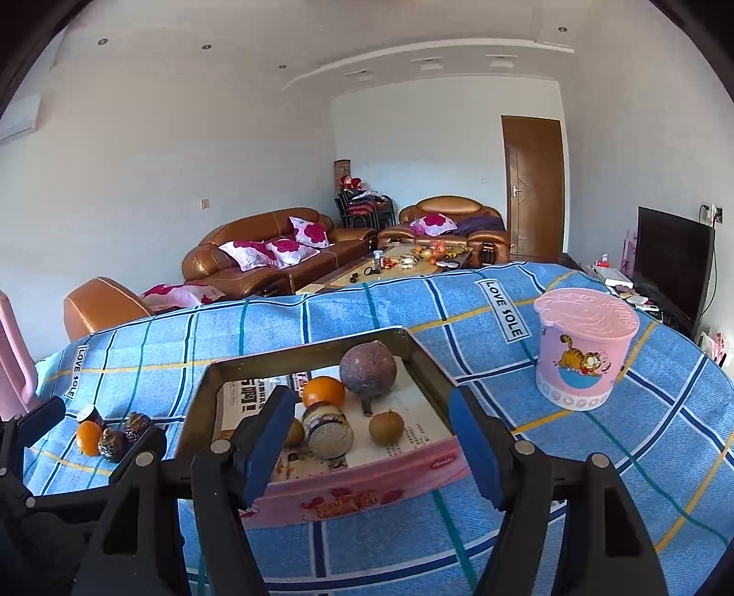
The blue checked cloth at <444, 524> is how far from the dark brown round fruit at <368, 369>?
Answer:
13.3 cm
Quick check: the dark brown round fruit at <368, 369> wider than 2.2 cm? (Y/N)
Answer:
Y
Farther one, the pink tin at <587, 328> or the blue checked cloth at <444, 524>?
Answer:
the pink tin
